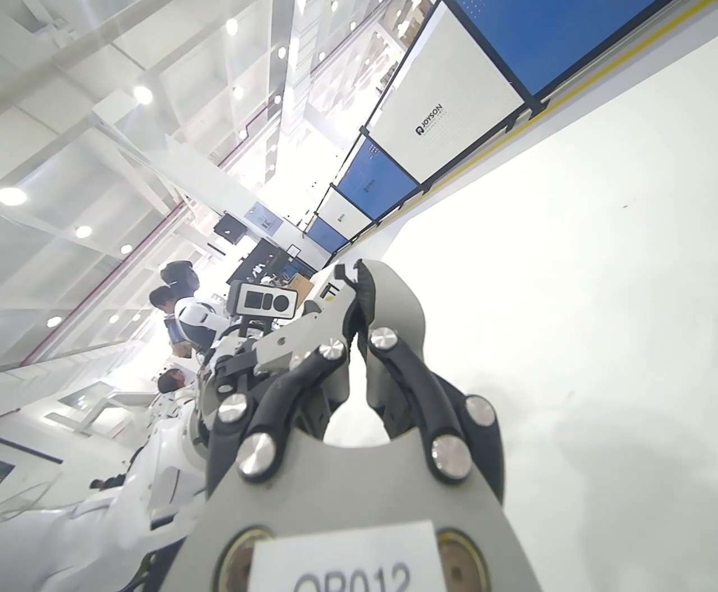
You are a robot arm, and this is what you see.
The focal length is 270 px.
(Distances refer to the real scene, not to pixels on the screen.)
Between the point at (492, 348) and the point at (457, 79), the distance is 2517 millimeters.
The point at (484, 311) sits 290 millimeters from the camera.
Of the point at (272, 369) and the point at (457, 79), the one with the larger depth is the point at (457, 79).
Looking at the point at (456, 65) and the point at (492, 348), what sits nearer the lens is the point at (492, 348).
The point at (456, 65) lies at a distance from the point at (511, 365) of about 2515 millimeters.
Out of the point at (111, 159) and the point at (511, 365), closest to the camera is the point at (511, 365).
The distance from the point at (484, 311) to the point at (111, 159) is 6156 millimeters.
